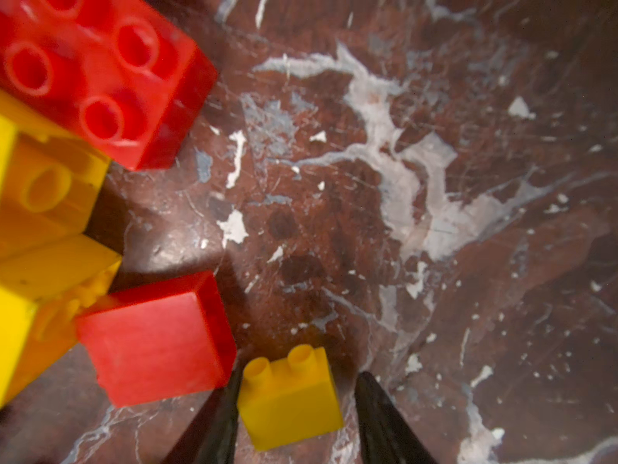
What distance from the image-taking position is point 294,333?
3.76 inches

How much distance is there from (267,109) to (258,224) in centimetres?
3.3

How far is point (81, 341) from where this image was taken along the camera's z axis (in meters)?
0.07

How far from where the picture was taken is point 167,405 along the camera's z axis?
99 mm

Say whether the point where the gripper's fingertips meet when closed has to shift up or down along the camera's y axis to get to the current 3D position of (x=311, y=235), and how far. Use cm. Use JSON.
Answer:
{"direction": "up", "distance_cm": 5.0}

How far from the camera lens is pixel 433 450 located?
0.370ft

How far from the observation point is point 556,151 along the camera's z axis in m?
0.09

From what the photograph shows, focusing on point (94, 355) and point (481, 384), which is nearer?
point (94, 355)

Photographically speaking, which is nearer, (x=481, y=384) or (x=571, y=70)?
(x=571, y=70)

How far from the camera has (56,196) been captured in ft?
0.21

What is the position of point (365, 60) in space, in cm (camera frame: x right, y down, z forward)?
(1.6, -4.6, 7.7)

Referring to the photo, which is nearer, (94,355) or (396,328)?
(94,355)

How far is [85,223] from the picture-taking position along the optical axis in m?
0.08

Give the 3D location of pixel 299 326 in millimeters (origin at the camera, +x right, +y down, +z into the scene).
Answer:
(-4, 32, 95)

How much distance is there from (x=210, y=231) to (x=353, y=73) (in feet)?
0.21

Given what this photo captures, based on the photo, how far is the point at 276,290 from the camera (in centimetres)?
9.1

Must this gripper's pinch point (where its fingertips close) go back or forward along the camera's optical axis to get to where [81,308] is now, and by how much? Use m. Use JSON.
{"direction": "back", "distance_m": 0.021}

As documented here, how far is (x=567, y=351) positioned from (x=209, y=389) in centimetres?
13.2

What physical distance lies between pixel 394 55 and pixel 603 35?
6.0 centimetres

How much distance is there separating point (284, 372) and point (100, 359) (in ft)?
0.19

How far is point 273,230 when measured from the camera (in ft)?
0.28

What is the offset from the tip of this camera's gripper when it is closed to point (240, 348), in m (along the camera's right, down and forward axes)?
(-0.019, -0.011, 0.002)

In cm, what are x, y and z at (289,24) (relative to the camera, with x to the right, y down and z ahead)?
(-0.6, -5.4, 7.3)

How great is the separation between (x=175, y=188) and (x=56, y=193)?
0.03 meters

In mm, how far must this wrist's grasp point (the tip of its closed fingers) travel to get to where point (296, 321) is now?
21
